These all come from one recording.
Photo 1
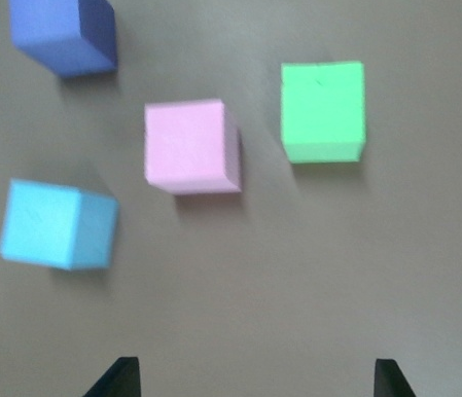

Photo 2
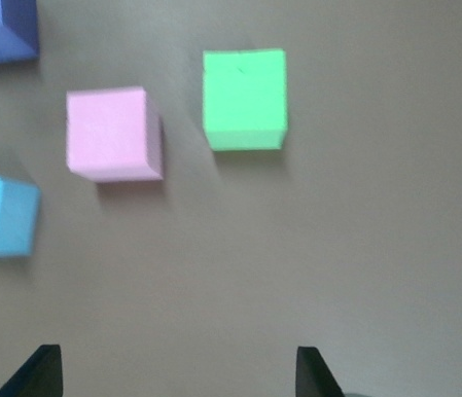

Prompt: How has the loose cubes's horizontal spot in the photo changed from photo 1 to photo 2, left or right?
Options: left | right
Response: left

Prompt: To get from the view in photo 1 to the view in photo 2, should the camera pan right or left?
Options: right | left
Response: right

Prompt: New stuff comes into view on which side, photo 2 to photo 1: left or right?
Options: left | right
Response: left

